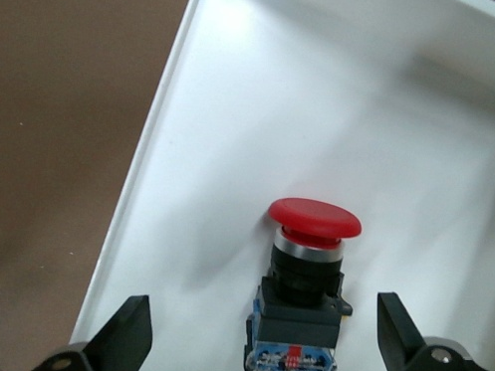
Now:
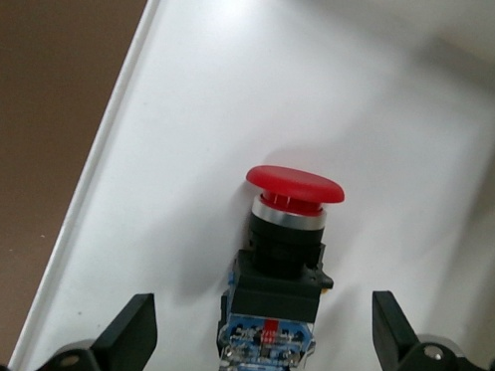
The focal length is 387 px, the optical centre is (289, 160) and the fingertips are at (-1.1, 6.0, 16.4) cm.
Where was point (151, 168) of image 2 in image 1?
[178, 202]
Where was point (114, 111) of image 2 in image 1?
[143, 150]
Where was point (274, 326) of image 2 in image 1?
[297, 352]
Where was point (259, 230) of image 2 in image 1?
[281, 262]
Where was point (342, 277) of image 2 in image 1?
[360, 299]
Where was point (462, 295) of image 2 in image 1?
[479, 310]
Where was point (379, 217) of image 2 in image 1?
[395, 240]
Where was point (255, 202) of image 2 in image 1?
[277, 234]
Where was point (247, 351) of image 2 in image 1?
out of view
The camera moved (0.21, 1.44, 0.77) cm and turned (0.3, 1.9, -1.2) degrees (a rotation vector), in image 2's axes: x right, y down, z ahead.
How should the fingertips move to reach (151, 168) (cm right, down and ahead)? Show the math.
Same point in image 1: (178, 202)
Lens distortion: small
Corrected for the turn = (178, 202) rotated by (-0.3, -1.9, 1.2) degrees = (163, 202)
Shift in y = 202 - 168 = 34 px
Pixels from centre = 202 - 160 = 42 px
Depth = (focal length × move down - pixels from centre × move ahead) / shift = (387 × 1.44 - 42 × 0.77) / 34 = (557.28 - 32.34) / 34 = 524.94 / 34 = 15.4 cm
Right of the camera = (x - centre x) × depth / focal length = (151 - 289) × 15.4 / 387 = -5.5 cm
Down from the camera = (y - centre y) × depth / focal length = (168 - 160) × 15.4 / 387 = 0.3 cm
From the fingertips = (right, down, depth) - fingertips = (-5.5, 0.3, 15.4) - (-1.1, 6.0, 16.4) = (-4.4, -5.7, -1.0) cm
Would closing now pinch that exact spot? no
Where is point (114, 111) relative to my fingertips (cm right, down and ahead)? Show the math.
Same point in image 1: (143, 150)
Lens distortion: small
Corrected for the turn = (143, 150) rotated by (-0.3, -1.9, 1.2) degrees = (128, 149)
Shift in y = 149 - 111 = 38 px
Pixels from centre = 149 - 160 = -11 px
Depth = (focal length × move down - pixels from centre × move ahead) / shift = (387 × 1.44 - (-11) × 0.77) / 38 = (557.28 - (-8.47)) / 38 = 565.75 / 38 = 14.9 cm
Right of the camera = (x - centre x) × depth / focal length = (114 - 289) × 14.9 / 387 = -6.7 cm
Down from the camera = (y - centre y) × depth / focal length = (111 - 160) × 14.9 / 387 = -1.9 cm
From the fingertips = (right, down, depth) - fingertips = (-6.7, -1.9, 14.9) - (-1.1, 6.0, 16.4) = (-5.6, -7.9, -1.5) cm
Would closing now pinch that exact spot? no
